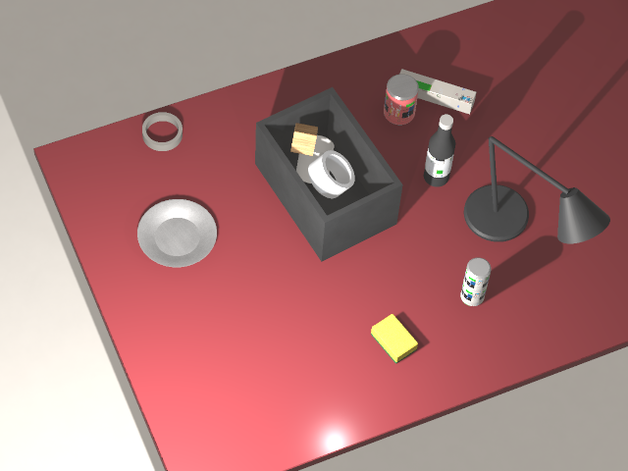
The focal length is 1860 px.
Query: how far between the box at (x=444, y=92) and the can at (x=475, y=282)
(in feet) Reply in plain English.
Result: approx 2 feet
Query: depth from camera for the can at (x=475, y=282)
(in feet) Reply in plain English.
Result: It's about 13 feet away.
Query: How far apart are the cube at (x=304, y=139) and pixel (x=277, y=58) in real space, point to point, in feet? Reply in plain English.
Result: About 4 feet apart.
